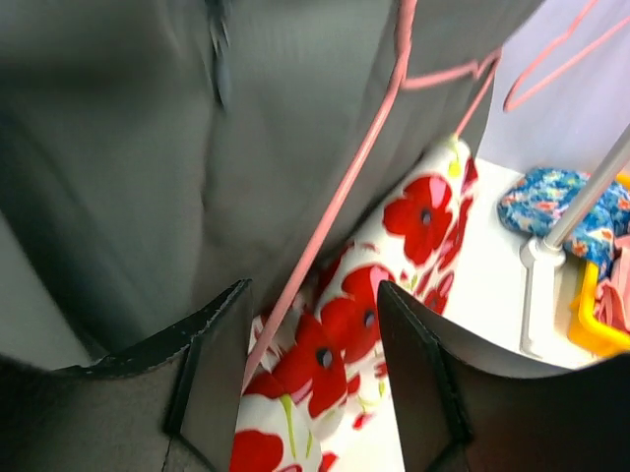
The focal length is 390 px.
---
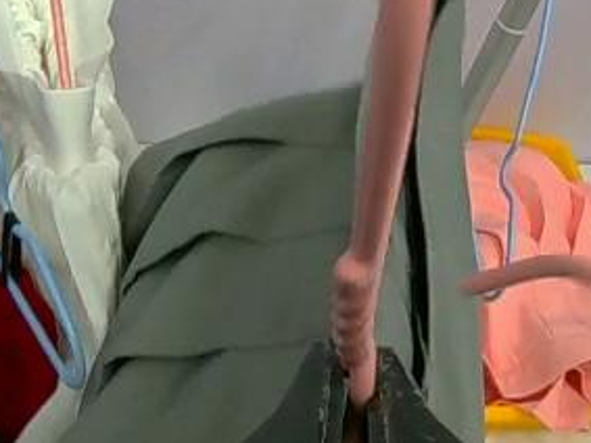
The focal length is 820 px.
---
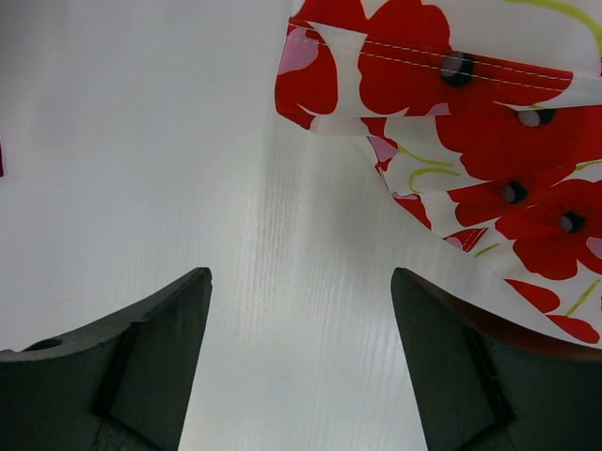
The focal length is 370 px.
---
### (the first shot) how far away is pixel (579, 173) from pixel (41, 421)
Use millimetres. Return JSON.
{"value_mm": 810}

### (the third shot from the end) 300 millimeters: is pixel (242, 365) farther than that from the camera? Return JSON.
{"value": false}

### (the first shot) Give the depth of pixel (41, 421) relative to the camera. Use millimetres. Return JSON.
{"value_mm": 42}

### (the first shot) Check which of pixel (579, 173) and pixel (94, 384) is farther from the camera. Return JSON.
{"value": "pixel (579, 173)"}

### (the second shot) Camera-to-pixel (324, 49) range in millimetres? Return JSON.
{"value_mm": 819}

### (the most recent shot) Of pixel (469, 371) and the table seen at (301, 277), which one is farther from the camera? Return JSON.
{"value": "table seen at (301, 277)"}

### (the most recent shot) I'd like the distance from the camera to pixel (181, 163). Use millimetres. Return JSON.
{"value_mm": 245}

